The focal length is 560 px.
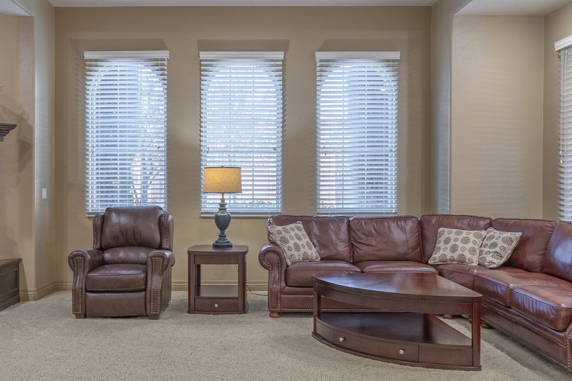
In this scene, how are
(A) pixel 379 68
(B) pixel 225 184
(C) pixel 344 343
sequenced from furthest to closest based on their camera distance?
(A) pixel 379 68 → (B) pixel 225 184 → (C) pixel 344 343

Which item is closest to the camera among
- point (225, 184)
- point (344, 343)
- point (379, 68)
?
point (344, 343)

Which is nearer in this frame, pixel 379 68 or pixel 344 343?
pixel 344 343

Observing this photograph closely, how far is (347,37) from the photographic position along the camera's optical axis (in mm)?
6454

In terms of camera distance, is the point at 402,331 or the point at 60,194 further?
the point at 60,194

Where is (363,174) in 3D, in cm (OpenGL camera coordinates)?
(86, 19, -647)

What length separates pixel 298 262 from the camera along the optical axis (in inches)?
211

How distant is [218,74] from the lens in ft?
20.7

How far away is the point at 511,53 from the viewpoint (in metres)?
6.06

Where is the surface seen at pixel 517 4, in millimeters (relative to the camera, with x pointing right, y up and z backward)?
(2230, 1817, -5635)

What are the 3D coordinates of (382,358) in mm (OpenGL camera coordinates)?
(642, -1144, -3905)

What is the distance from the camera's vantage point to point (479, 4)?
5.60m

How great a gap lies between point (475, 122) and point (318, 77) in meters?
1.74

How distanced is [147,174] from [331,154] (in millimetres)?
2097

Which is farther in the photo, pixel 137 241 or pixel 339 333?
pixel 137 241

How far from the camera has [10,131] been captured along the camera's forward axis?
5.56 metres

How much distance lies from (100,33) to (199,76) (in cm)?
123

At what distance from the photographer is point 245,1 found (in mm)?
6172

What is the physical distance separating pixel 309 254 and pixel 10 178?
3.17 m

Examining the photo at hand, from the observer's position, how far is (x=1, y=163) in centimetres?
561

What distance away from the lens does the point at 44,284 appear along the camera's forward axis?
5907 millimetres

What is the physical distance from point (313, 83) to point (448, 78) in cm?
144

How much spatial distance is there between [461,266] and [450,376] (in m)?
1.77
